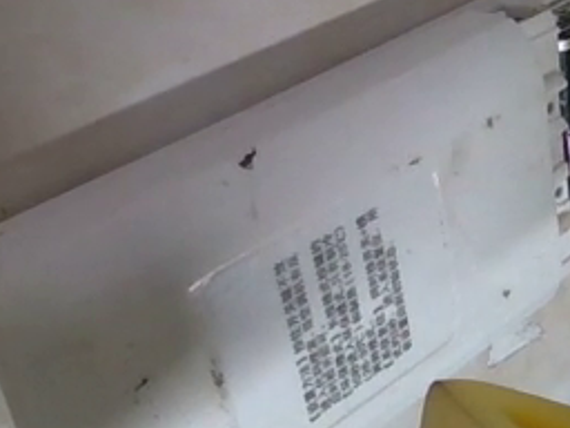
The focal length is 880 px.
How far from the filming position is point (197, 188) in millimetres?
108

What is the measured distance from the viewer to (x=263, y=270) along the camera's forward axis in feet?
0.38

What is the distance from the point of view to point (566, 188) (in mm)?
152

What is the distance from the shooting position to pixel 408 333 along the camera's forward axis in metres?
0.14

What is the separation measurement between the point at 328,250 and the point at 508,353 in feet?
0.25

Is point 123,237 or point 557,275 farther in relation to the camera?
point 557,275

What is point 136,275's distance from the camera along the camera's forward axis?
0.10 m

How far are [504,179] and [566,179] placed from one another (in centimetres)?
1.6

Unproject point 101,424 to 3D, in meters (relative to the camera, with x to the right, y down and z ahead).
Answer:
(-0.022, 0.025, 0.107)

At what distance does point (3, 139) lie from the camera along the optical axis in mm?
106

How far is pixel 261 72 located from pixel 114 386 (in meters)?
0.05

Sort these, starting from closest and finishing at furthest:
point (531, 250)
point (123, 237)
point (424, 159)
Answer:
point (123, 237) < point (424, 159) < point (531, 250)

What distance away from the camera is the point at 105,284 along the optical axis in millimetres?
103

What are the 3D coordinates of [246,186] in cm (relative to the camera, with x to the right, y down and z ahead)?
(-0.5, -0.4, 11.1)

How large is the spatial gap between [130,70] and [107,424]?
0.04 m

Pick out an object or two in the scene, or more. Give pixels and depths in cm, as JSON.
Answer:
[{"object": "remote", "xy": [279, 315], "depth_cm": 12.0}]

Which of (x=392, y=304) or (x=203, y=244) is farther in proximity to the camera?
(x=392, y=304)

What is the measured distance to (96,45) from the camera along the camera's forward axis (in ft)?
0.36
